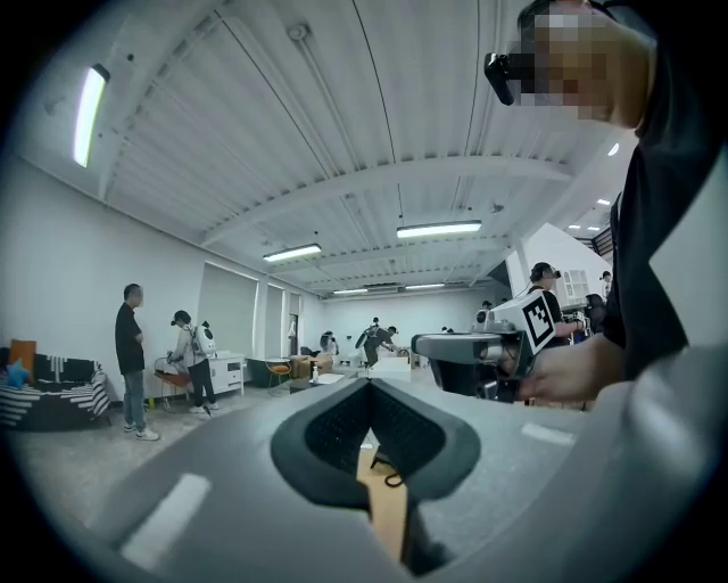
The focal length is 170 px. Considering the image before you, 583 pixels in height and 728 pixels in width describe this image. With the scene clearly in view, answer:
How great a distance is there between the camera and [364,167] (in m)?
1.55

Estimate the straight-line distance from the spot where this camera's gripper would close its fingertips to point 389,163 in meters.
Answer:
1.96

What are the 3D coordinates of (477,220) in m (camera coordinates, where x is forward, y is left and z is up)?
(1.955, -1.475, 0.981)

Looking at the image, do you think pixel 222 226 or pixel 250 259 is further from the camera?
pixel 250 259

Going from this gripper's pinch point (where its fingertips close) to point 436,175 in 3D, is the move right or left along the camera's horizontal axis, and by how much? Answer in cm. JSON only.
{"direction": "right", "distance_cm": 67.2}

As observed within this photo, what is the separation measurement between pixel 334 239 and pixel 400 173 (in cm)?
181.9

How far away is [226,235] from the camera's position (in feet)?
7.06

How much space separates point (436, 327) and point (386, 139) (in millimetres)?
4808

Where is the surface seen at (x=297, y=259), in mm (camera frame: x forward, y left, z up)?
(3727, 1582, 795)

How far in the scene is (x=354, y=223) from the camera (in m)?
2.54

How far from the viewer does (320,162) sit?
1.44 m

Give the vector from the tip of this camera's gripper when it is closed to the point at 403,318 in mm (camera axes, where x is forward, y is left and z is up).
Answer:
(5056, -1118, -703)

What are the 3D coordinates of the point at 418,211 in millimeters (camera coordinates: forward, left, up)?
(2257, -735, 1180)

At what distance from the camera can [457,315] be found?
4.80 meters

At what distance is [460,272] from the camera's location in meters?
4.50

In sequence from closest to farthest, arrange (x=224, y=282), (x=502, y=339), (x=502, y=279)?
1. (x=502, y=339)
2. (x=224, y=282)
3. (x=502, y=279)

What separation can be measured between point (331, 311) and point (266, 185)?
181.40 inches

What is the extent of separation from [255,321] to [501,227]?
222.92 inches

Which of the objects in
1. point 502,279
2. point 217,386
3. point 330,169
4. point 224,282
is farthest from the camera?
point 502,279

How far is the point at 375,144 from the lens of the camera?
1.27 meters

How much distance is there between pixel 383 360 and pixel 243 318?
3.43 metres

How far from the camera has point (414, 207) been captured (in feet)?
7.15

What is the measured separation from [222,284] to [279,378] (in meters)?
2.33

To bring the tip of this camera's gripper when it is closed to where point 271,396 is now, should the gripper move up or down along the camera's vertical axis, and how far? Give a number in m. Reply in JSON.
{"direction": "down", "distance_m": 1.881}

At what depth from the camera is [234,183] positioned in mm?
1506

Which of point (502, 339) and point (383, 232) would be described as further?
point (383, 232)

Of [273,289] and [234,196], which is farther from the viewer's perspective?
[273,289]
